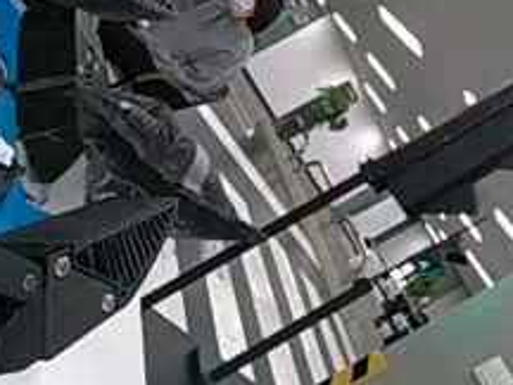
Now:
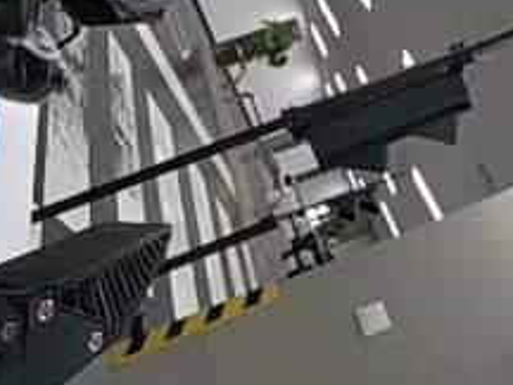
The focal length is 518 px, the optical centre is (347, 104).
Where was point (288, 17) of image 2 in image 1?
[341, 81]
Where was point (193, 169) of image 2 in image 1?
[274, 244]
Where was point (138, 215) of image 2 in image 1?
[229, 296]
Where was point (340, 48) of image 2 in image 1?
[398, 102]
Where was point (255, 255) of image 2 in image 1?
[348, 325]
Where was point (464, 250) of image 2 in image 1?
out of view
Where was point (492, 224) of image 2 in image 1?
out of view
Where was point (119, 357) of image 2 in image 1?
out of view
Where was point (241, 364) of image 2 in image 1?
out of view
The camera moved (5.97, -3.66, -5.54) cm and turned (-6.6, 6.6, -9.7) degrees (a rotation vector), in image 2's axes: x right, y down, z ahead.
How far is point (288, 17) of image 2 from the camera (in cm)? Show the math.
Match in image 1: (341, 81)
Lens distortion: small
Without the rotation = (341, 81) rotated by (6.6, -6.6, 9.7) degrees = (290, 15)
Shift in x = 290 − 288 = 2 px, too small to triangulate
Depth by eye ≈ 759.8 cm
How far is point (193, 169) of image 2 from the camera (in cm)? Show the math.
Match in image 1: (274, 244)
Lens distortion: small
Without the rotation = (274, 244) rotated by (6.6, -6.6, 9.7) degrees = (197, 165)
Shift in x = 197 − 193 = 4 px, too small to triangulate
Depth by eye ≈ 537.0 cm
